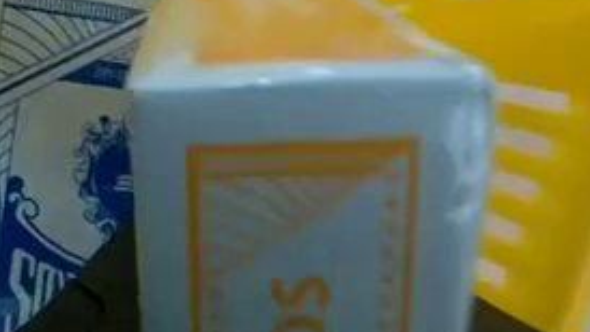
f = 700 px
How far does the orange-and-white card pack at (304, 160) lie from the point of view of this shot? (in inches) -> Looks like 2.0 inches.
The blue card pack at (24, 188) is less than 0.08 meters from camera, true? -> nope
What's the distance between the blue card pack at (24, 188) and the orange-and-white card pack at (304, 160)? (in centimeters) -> I get 6.9 centimeters.
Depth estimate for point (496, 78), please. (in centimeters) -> Around 12.3 centimeters.
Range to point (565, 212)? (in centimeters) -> Somewhere near 11.0 centimeters.
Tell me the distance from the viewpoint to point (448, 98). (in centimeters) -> Roughly 5.1 centimeters from the viewpoint.
